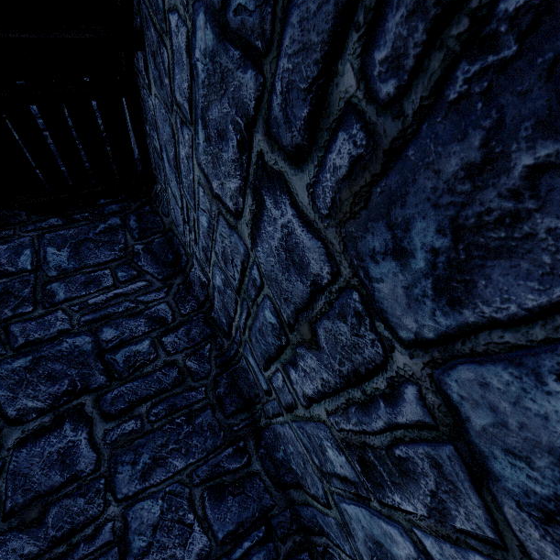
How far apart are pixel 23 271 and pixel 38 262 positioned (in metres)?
0.20

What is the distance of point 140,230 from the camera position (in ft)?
15.3

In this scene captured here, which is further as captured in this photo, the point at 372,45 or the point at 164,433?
the point at 164,433

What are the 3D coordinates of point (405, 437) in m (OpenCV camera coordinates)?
(0.53, 0.67, 1.24)

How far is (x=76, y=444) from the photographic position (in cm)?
323

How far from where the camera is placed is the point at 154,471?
3.27m

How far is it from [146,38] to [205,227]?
1.61 m

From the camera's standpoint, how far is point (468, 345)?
83 cm

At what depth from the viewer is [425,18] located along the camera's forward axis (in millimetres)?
647

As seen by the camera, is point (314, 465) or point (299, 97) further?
point (314, 465)

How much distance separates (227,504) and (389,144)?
3.88 meters

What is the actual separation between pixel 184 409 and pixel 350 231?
3.41m

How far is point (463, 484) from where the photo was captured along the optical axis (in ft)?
3.42

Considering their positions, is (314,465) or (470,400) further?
(314,465)

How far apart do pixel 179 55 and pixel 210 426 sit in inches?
145

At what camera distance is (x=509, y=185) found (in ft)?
2.04

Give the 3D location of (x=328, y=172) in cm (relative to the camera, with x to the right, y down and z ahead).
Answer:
(18, -40, 109)

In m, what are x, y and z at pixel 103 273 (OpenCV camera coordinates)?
(-2.53, -0.09, 4.20)

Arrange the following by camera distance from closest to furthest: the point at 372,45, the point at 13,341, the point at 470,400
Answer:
the point at 372,45 < the point at 470,400 < the point at 13,341

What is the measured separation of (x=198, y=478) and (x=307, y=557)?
1.43 m

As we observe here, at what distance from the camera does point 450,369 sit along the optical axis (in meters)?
0.92

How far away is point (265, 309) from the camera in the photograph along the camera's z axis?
7.23 ft

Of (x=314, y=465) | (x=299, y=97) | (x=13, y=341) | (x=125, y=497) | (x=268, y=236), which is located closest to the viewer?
(x=299, y=97)
